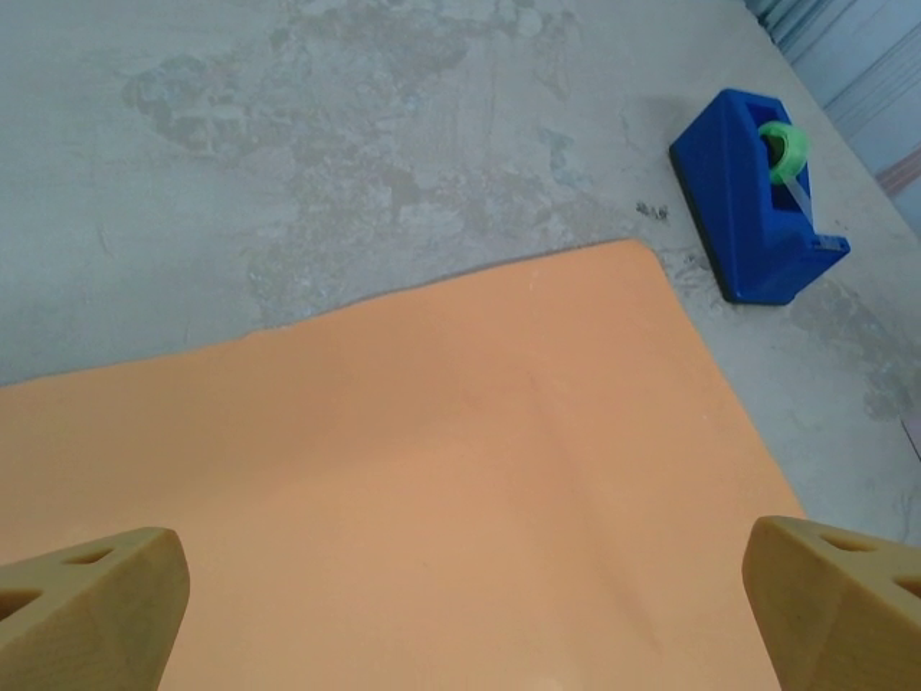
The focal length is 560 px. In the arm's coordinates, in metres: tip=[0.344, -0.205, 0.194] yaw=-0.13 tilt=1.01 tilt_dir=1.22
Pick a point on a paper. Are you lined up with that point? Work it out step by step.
Paper: at (497, 478)
Where the gripper would land if lowered straight down: (319, 614)
Error right in the picture ~ 0.083 m
Error up in the picture ~ 0.067 m
Picture right, in the arm's axes = (cos(yaw), sin(yaw)) = (cos(-0.13), sin(-0.13)) = (0.992, -0.130)
Picture up, in the arm's axes = (-sin(yaw), cos(yaw)) = (0.130, 0.992)
Move = error right * picture right + error up * picture up = 0.083 * (0.992, -0.130) + 0.067 * (0.130, 0.992) = (0.091, 0.056) m
Goal = tip + move = (0.344, -0.205) + (0.091, 0.056) = (0.435, -0.149) m
Length of the move = sqrt(0.091**2 + 0.056**2) = 0.107 m
Lined up (within 0.02 m)? 0.107 >= 0.02, so no
